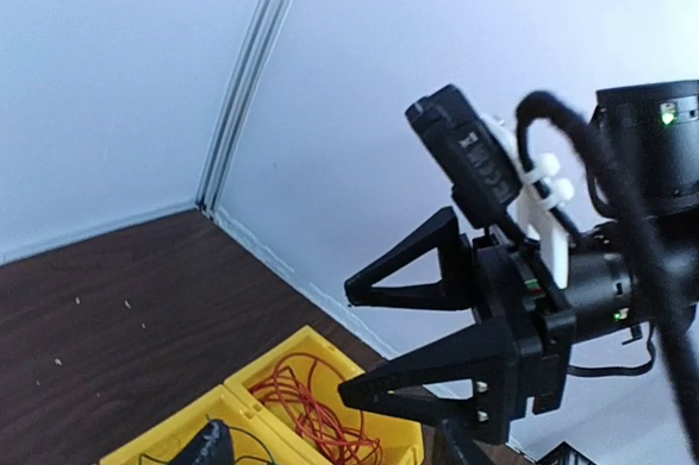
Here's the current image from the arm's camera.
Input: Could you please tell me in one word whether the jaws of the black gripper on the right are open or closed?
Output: Open
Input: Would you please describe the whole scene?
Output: A black robotic arm with a two-fingered gripper and a device mounted on it reaches in from the right, in front of plain pale walls. Below it is a dark brown wood-look surface with a few small pale scraps on it. Yellow bins at the bottom hold red and dark wires.
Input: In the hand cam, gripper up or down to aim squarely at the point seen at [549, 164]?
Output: In the picture, up.
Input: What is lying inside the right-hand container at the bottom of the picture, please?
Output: It is a loose tangle of thin red wire or cord.
